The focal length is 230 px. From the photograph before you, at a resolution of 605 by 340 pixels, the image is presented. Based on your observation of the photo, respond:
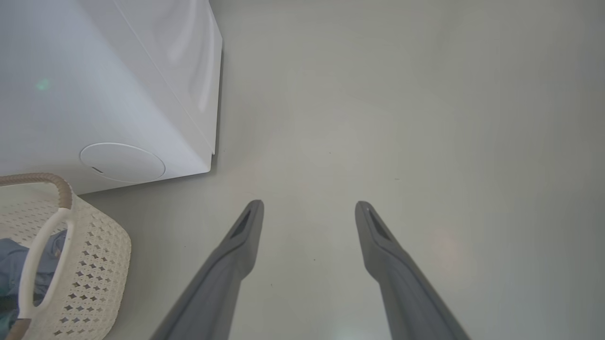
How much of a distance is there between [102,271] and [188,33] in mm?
443

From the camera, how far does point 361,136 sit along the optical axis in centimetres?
48.2

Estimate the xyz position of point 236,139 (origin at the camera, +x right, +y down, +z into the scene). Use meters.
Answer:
(-0.137, -0.105, 0.499)

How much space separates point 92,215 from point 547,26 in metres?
1.19

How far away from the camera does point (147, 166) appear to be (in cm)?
38.1

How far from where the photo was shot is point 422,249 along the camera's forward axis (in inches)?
14.52

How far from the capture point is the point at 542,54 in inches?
22.95

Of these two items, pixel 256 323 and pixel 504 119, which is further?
pixel 504 119

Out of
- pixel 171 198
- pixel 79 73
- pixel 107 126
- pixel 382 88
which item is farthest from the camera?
pixel 382 88

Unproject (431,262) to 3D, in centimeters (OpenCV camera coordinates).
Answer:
(20.1, 11.3, 35.8)

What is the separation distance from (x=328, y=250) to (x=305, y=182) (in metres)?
0.13

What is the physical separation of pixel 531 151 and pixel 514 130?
2.27 inches

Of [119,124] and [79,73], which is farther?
[119,124]

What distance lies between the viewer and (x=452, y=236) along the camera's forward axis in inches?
14.79

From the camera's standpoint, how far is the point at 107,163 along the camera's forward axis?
0.36m

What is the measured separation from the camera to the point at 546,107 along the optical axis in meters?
0.50

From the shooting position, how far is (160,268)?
379mm

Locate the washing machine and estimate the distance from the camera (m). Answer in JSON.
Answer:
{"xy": [94, 71], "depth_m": 0.238}
